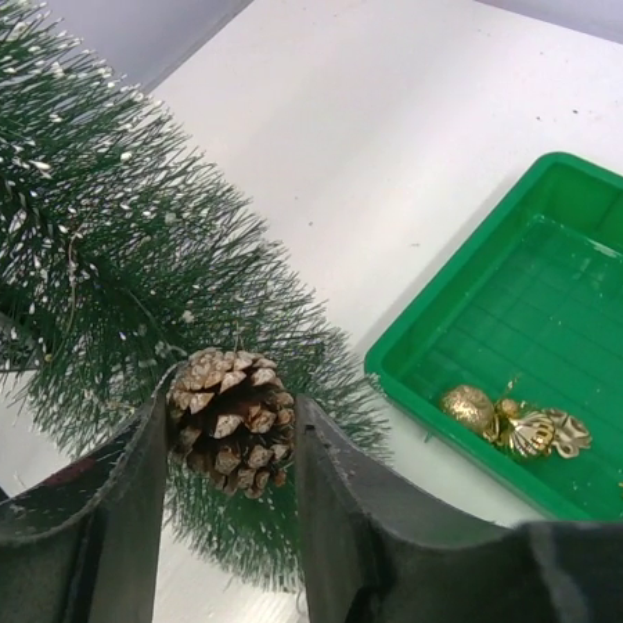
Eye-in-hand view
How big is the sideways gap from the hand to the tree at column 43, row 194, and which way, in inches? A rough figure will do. left: 2
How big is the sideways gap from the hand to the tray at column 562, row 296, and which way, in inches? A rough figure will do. right: 10
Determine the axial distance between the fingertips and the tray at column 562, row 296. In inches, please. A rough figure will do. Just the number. 9
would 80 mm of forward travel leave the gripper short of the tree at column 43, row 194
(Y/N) N.
